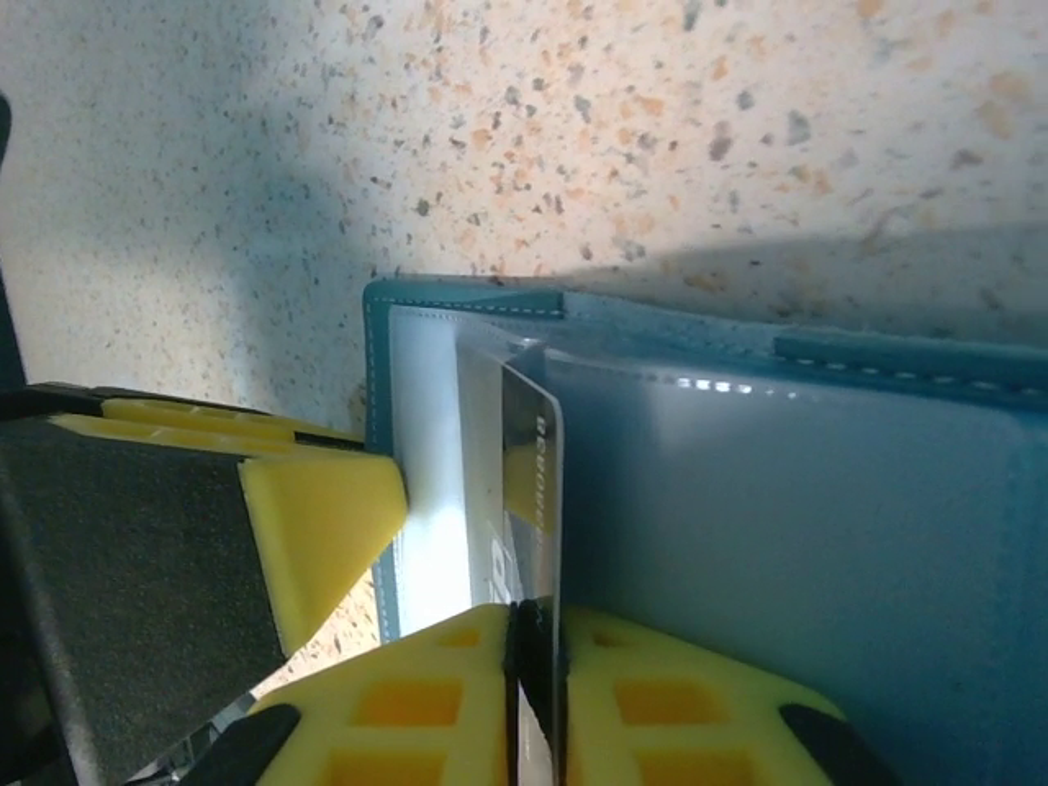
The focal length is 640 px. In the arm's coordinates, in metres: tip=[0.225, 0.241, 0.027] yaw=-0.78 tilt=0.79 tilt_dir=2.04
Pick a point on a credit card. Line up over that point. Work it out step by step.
Credit card: pixel (533, 475)
Where the gripper would land: (623, 583)
Error right in the image ≈ 0.003 m
Error up in the image ≈ 0.027 m
Image right, in the arm's axes = (cos(yaw), sin(yaw)) = (cos(-0.78), sin(-0.78)) = (0.711, -0.703)
Image up, in the arm's axes = (-sin(yaw), cos(yaw)) = (0.703, 0.711)
Move = error right × image right + error up × image up = 0.003 × (0.711, -0.703) + 0.027 × (0.703, 0.711) = (0.021, 0.017) m
Goal = tip + move = (0.225, 0.241) + (0.021, 0.017) = (0.246, 0.258) m
Distance to move = √(0.021² + 0.017²) = 0.027 m
Lined up already (within 0.02 m)? 0.027 ≥ 0.02, so no
